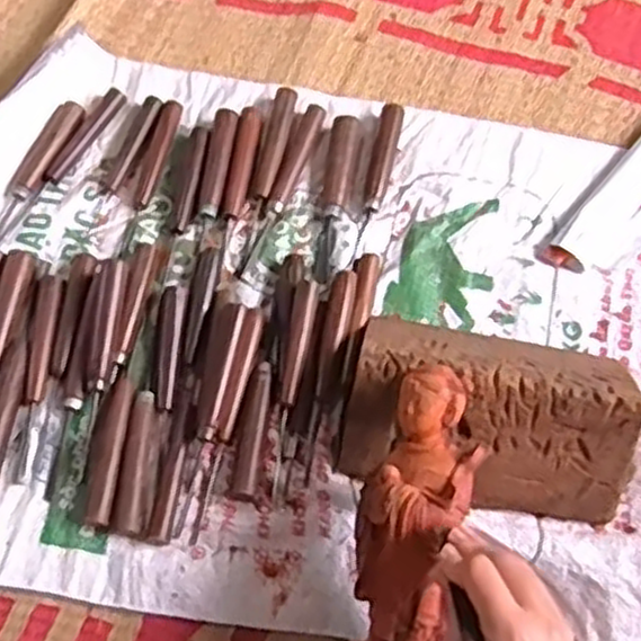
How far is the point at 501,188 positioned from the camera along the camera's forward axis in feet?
2.475

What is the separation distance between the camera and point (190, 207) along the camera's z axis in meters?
0.733

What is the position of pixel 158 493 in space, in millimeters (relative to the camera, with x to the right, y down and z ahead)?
(-121, 130, 632)

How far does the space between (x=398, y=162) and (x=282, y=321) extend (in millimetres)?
192

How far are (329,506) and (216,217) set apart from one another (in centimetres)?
26.7

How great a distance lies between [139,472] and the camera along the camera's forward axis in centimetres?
63.9

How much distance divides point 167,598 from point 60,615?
78mm

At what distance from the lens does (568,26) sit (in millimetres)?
837

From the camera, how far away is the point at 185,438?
2.132 feet

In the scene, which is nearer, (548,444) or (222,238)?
(548,444)

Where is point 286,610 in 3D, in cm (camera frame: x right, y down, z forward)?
(-2.4, 20.8, 61.1)

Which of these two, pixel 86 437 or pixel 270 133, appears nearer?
pixel 86 437

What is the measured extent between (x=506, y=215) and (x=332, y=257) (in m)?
0.161

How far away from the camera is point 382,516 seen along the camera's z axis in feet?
1.777

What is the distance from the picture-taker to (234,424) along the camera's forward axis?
65.6 centimetres

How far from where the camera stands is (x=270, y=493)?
2.102 ft

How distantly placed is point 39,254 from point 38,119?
0.128 metres

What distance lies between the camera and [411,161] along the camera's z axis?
76.3 centimetres

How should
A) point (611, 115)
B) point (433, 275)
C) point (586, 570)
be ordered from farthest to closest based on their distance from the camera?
point (611, 115) > point (433, 275) > point (586, 570)

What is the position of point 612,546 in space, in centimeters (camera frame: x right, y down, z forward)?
(21.2, 16.4, 61.9)

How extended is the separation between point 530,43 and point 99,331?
1.653 ft

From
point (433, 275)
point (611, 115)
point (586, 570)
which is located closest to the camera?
point (586, 570)

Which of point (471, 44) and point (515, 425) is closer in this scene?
point (515, 425)
